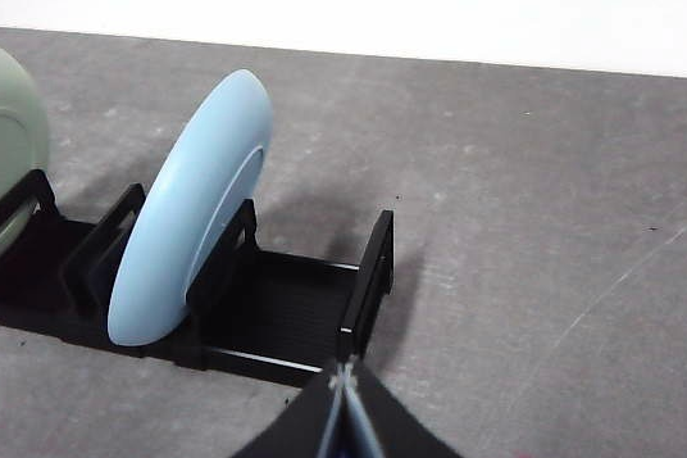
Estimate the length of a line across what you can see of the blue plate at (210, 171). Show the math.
True size ~ 17.9 cm
Edge pixels: (118, 343), (259, 84)
Size in the image = sqrt((259 - 118)**2 + (343 - 84)**2) = 295 px
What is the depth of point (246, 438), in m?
0.38
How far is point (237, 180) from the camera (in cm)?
35.3
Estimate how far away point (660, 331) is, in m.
0.43
